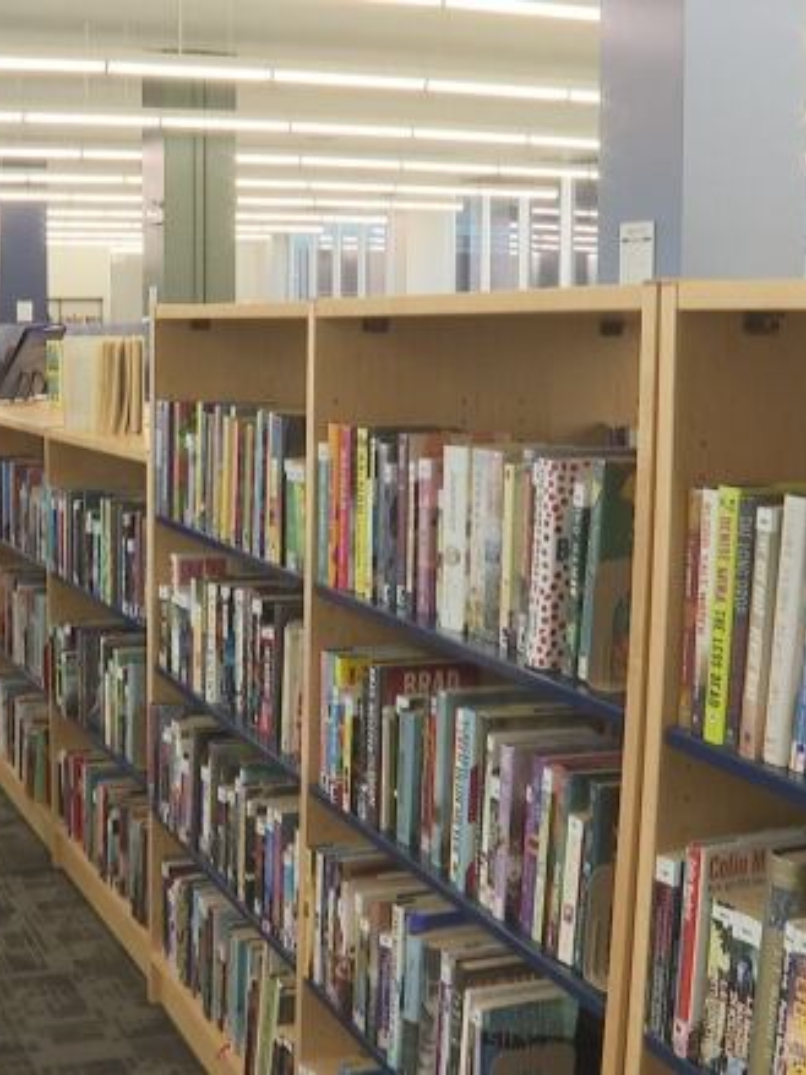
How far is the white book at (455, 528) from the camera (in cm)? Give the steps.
Endpoints: (456, 444), (449, 633)
Actual span ~ 27.0 cm
Apparent span = sqrt((456 - 449)**2 + (633 - 444)**2) = 189 px
Focal length ~ 1520 px
Distance from the camera = focal length * actual span / apparent span = 1520 * 27.0 / 189 = 217.1 cm
